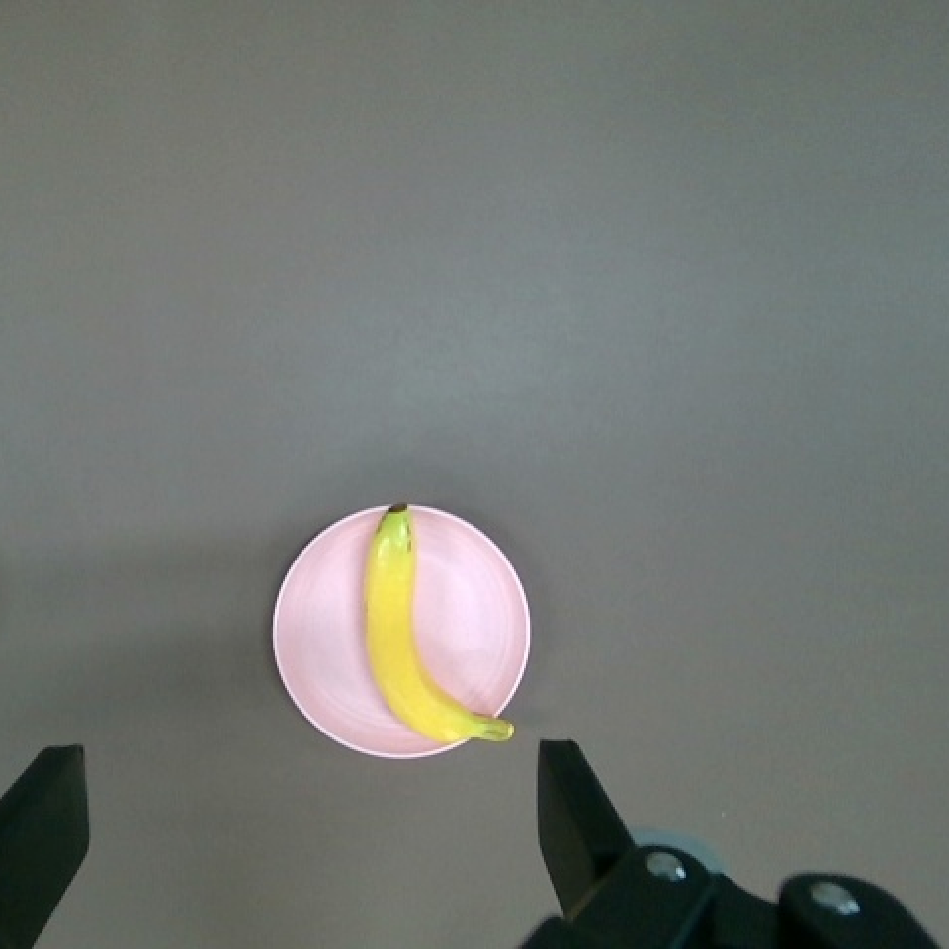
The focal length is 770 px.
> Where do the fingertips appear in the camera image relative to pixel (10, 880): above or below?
above
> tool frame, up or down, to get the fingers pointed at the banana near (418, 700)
down
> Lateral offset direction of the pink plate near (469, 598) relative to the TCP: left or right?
right
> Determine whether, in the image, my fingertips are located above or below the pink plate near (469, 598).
below
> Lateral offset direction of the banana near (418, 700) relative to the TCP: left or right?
right
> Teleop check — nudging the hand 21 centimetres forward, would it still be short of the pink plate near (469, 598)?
yes
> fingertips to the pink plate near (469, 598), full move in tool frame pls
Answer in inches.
right by 3.9, down by 3.3, forward by 16.9
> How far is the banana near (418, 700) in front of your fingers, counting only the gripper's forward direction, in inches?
15.9
